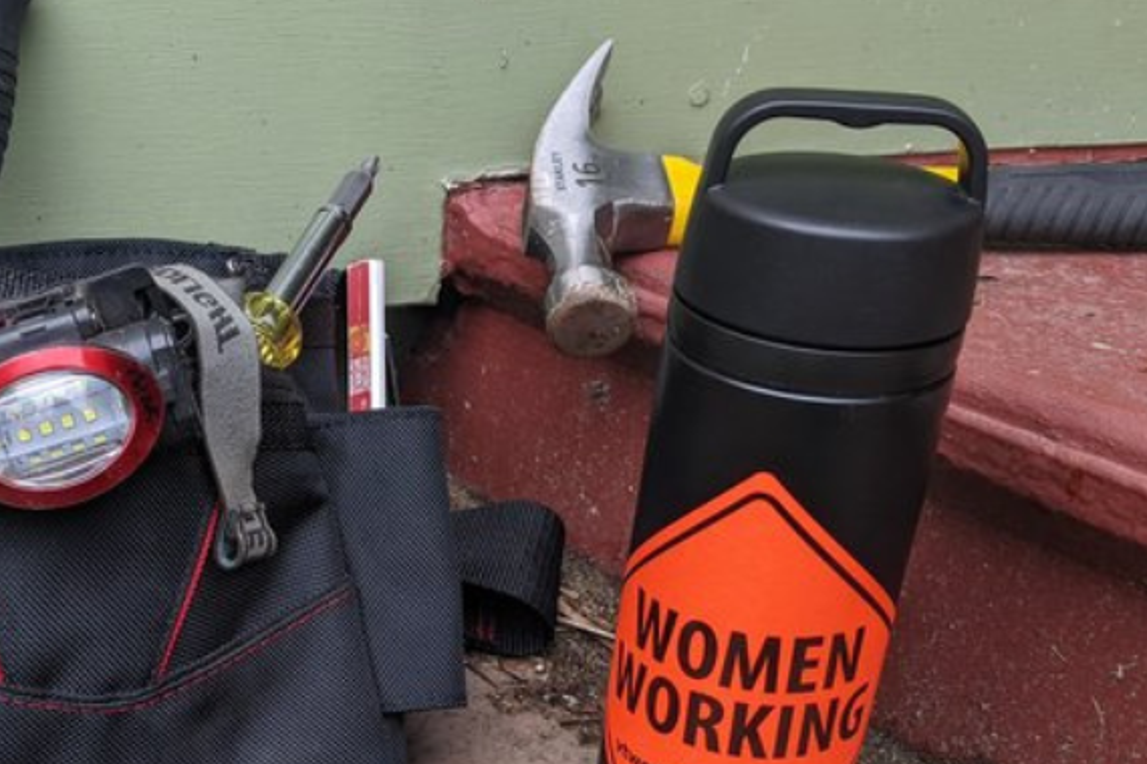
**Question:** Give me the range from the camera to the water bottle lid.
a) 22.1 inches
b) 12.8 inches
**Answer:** a

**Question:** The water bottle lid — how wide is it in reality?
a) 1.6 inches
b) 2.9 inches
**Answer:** b

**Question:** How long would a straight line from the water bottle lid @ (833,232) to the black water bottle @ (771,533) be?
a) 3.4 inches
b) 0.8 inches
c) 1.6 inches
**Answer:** a

